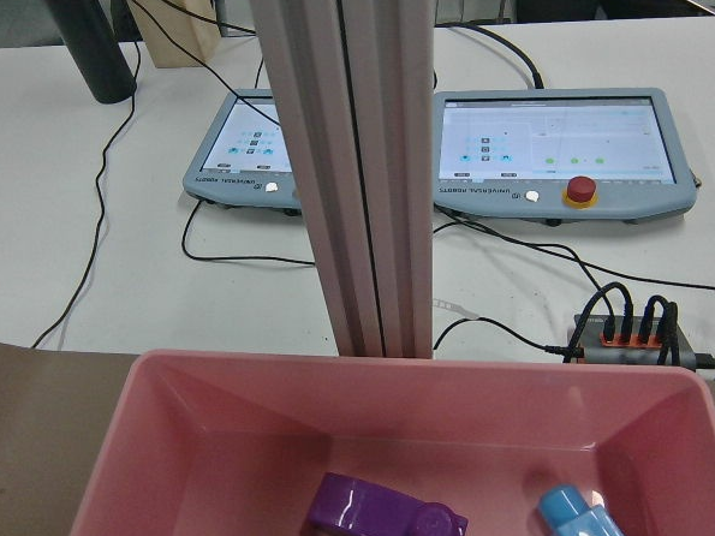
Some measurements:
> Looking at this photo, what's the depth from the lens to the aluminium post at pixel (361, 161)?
The camera is 24 cm from the aluminium post at pixel (361, 161).
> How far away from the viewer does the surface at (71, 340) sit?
61 cm or so.
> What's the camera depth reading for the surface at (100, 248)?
That's 70 cm.
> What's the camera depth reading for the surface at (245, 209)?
It's 71 cm away.
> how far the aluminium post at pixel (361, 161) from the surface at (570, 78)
Just about 69 cm.
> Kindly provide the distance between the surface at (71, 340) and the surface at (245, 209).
Just about 25 cm.
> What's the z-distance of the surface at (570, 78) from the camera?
81 cm, roughly.
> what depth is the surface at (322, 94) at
About 21 cm from the camera.
